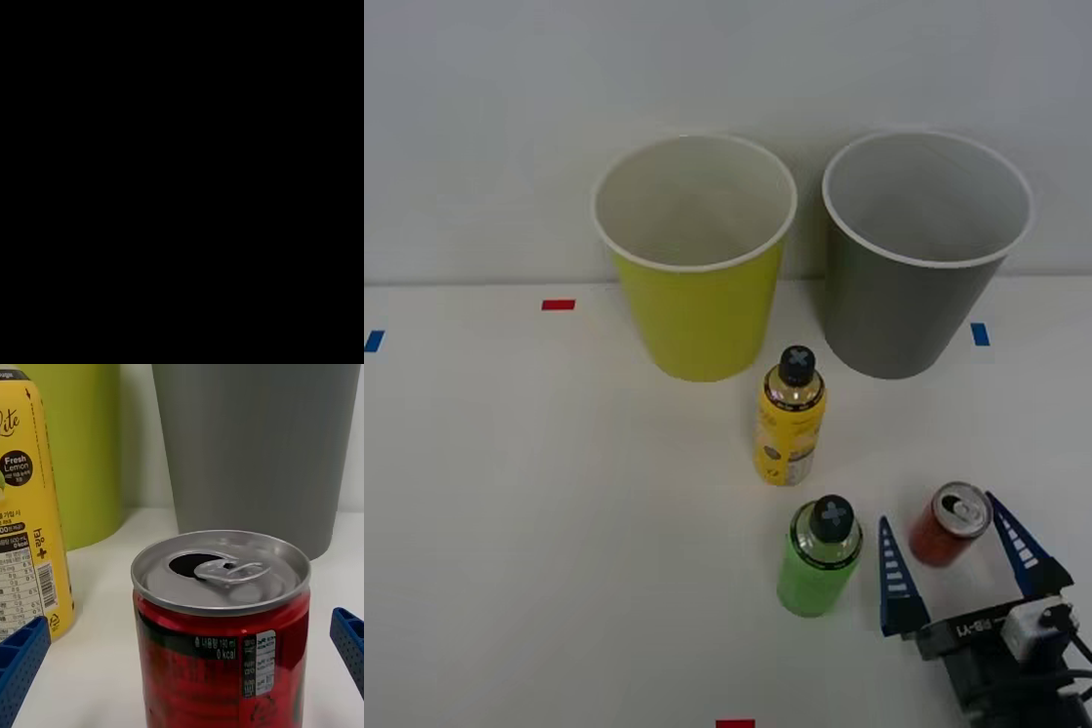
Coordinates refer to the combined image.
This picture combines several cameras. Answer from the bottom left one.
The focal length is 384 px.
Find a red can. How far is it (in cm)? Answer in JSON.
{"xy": [220, 668], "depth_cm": 9.4}
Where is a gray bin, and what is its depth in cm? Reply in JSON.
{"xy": [255, 404], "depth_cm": 28.6}
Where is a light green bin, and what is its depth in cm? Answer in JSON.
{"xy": [70, 414], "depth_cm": 35.2}
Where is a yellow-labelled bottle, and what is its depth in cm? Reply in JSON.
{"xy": [7, 492], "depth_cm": 21.2}
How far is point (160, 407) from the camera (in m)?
0.35
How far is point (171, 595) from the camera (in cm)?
10.1
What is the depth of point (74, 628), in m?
0.26
